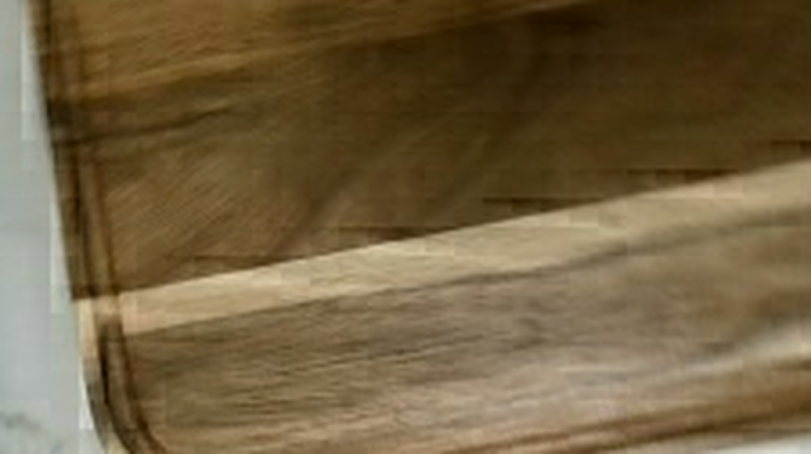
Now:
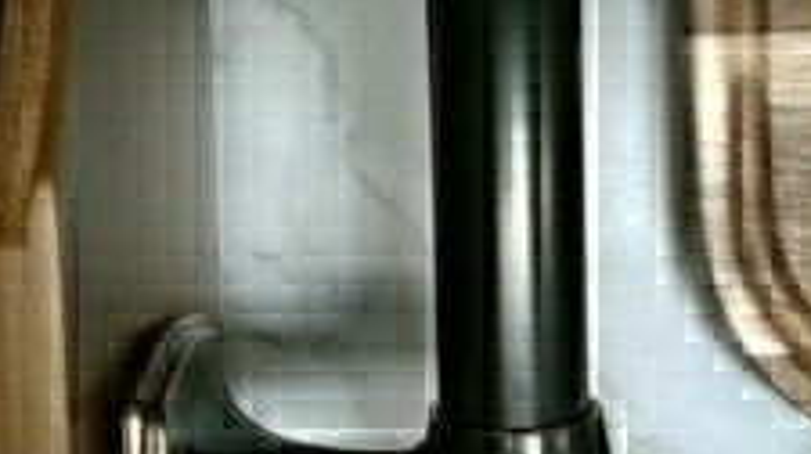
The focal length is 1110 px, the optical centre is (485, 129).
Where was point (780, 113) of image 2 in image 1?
[132, 337]
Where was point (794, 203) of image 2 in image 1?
[145, 388]
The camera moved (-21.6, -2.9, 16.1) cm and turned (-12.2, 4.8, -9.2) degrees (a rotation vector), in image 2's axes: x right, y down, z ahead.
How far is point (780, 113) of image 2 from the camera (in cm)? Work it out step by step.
Same point in image 1: (132, 337)
Lens distortion: small
With the camera's turn undone = (132, 337) rotated by (12.2, -4.8, 9.2) degrees = (21, 34)
Disparity in x = 21 - 780 = -759 px
Pixels from centre = 21 - 485 = -464 px
Depth = (focal length × move right - pixels from centre × move ahead) / disparity = (1110 × (-21.6) - (-464) × 16.1) / (-759) = (-23976 - (-7470.4)) / (-759) = -16505.6 / (-759) = 21.7 cm
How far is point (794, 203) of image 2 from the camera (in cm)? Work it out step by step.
Same point in image 1: (145, 388)
Lens distortion: small
With the camera's turn undone = (145, 388) rotated by (12.2, -4.8, 9.2) degrees = (30, 87)
Disparity in x = 30 - 794 = -764 px
Pixels from centre = 30 - 485 = -455 px
Depth = (focal length × move right - pixels from centre × move ahead) / disparity = (1110 × (-21.6) - (-455) × 16.1) / (-764) = (-23976 - (-7325.5)) / (-764) = -16650.5 / (-764) = 21.8 cm
